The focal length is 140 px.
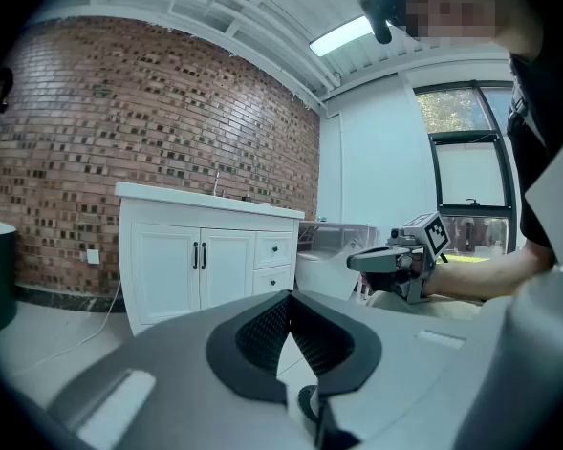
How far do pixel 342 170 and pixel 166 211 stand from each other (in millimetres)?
1833

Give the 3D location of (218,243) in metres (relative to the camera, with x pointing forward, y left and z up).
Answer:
(0.662, 0.302, -0.087)

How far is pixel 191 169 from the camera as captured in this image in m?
0.94

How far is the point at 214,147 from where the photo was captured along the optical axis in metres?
1.03

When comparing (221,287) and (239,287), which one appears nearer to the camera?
(221,287)

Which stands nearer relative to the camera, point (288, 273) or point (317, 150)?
point (288, 273)

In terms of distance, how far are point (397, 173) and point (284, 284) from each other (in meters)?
1.54

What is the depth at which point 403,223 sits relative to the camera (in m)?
1.14

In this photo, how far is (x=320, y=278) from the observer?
1184 mm

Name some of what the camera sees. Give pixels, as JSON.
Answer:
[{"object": "red brick wall", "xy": [127, 113]}]

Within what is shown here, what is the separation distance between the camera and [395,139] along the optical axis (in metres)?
1.18

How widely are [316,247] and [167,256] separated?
1.67 metres

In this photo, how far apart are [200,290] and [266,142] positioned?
140.4 centimetres

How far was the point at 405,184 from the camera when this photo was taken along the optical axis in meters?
1.13

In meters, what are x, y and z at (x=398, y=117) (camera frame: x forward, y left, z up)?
(1.115, -1.332, 1.253)

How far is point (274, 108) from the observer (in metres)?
1.40

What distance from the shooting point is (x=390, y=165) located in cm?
124.1
